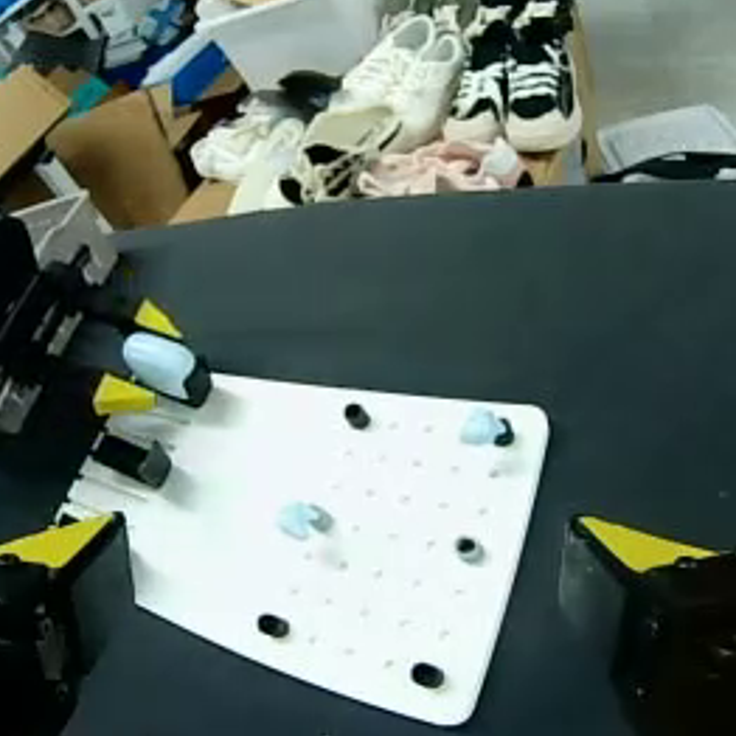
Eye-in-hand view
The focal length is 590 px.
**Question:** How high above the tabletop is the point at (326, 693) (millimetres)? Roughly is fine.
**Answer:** approx. 0mm

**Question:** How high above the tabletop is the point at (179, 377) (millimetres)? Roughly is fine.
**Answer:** approx. 47mm

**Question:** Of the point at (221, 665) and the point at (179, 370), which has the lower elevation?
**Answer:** the point at (221, 665)

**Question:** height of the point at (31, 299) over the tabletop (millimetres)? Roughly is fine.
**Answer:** approx. 110mm

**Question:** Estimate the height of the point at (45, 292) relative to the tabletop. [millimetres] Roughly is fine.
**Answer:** approx. 105mm

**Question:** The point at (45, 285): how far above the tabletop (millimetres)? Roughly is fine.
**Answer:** approx. 108mm

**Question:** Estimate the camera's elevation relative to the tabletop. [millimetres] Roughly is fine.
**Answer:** approx. 266mm

